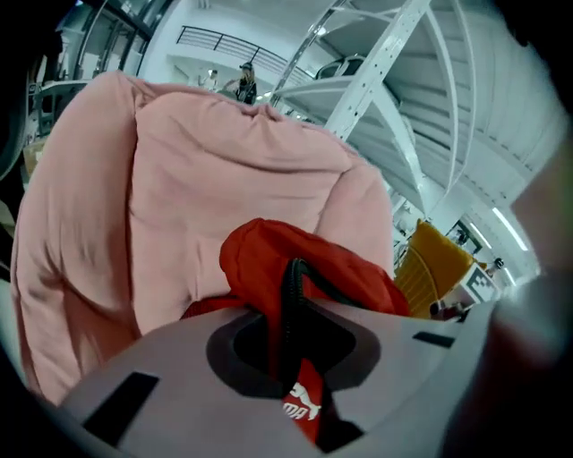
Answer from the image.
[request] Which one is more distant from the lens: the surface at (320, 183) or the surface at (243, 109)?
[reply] The farther one is the surface at (320, 183).
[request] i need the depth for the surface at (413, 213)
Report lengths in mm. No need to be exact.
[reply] 3294 millimeters, roughly.
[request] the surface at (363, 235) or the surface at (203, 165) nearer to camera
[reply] Looks like the surface at (203, 165).
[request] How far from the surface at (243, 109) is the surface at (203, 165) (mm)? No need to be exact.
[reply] Straight line: 103 millimeters.
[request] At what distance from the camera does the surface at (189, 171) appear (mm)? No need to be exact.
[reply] 143 millimeters or so.
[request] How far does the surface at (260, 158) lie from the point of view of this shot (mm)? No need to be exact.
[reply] 165 millimeters, roughly.
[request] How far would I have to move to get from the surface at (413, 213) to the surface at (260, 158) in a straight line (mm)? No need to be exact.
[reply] Approximately 5049 millimeters.
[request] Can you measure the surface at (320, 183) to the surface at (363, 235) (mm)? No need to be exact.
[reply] roughly 133 millimeters
